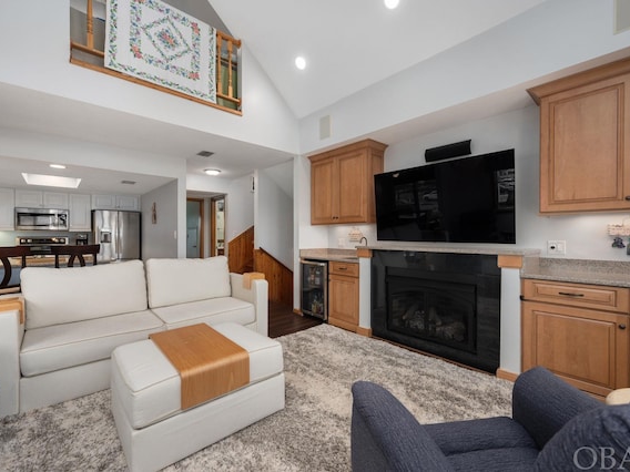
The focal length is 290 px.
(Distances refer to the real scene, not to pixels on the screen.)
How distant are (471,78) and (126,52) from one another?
3.25 m

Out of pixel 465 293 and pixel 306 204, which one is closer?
pixel 465 293

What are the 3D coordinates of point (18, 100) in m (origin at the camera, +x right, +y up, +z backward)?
(-2.61, 1.19, -2.48)

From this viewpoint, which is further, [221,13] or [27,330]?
[221,13]

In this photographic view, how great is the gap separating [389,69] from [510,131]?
1372mm

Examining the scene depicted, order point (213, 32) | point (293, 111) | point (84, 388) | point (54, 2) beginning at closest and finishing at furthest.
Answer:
point (84, 388), point (54, 2), point (213, 32), point (293, 111)

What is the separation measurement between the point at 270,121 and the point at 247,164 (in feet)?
3.65

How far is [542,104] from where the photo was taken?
235 cm

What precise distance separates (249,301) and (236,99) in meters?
2.53

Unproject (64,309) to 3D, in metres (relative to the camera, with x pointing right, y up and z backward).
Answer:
(-2.01, -0.59, -2.27)

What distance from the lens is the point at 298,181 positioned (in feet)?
14.2

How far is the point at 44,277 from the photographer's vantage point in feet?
7.43

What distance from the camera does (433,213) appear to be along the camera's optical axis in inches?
121

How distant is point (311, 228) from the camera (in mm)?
4453

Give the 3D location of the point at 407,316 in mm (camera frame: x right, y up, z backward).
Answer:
(980, -851, -3037)

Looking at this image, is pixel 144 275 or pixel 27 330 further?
pixel 144 275

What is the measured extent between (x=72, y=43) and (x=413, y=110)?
326cm

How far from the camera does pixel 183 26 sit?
10.2 feet

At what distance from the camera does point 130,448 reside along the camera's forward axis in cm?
135

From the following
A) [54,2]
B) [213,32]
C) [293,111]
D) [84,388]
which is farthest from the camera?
[293,111]

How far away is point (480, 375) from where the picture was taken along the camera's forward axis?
7.92ft

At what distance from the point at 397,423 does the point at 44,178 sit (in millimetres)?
6568

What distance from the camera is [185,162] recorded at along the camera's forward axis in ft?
15.0
